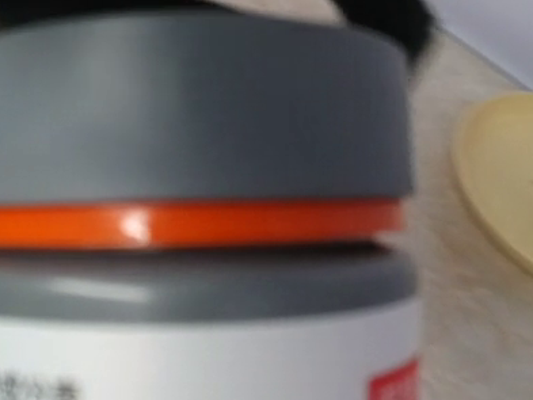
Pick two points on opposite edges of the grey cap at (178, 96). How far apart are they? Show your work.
Physical span ~ 1.5 cm
Edge pixels: (177, 13), (180, 198)
Span in pixels = sqrt((180 - 177)**2 + (198 - 13)**2) = 185 px
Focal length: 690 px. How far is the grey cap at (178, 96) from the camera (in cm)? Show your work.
Distance = focal length * physical span / span in pixels = 690 * 1.5 / 185 = 5.6 cm
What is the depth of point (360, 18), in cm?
10.5
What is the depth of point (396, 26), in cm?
10.4
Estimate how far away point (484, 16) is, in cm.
61.2
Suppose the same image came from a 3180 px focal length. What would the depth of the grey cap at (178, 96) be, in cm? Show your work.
Distance = focal length * physical span / span in pixels = 3180 * 1.5 / 185 = 25.8 cm
